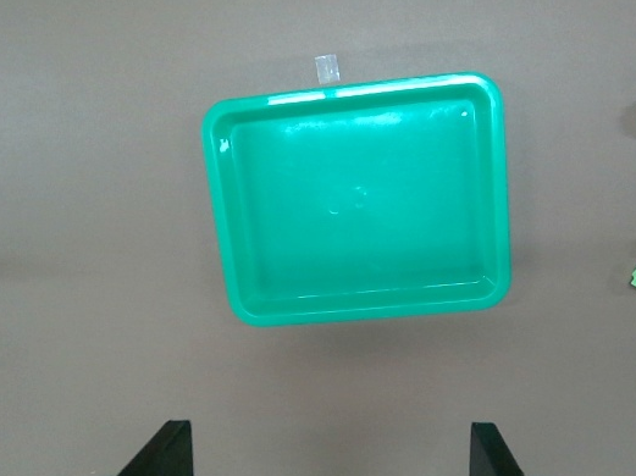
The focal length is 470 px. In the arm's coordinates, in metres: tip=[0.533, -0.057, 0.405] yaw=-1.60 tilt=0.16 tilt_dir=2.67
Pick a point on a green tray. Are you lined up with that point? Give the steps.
Green tray: at (360, 194)
Spot straight below the gripper: (377, 227)
Offset right in the image: about -0.018 m
Offset up in the image: about 0.039 m
Image right, in the arm's axes = (cos(yaw), sin(yaw)) = (cos(-1.60), sin(-1.60)) = (-0.029, -1.000)
Image up, in the arm's axes = (-sin(yaw), cos(yaw)) = (1.000, -0.029)
Move = offset right * image right + offset up * image up = -0.018 * (-0.029, -1.000) + 0.039 * (1.000, -0.029) = (0.040, 0.017) m
New position = tip + move = (0.533, -0.057) + (0.040, 0.017) = (0.573, -0.040) m
Length of the move = sqrt(0.040^2 + 0.017^2) = 0.043 m
Lined up (within 0.02 m)? 0.043 >= 0.02, so no
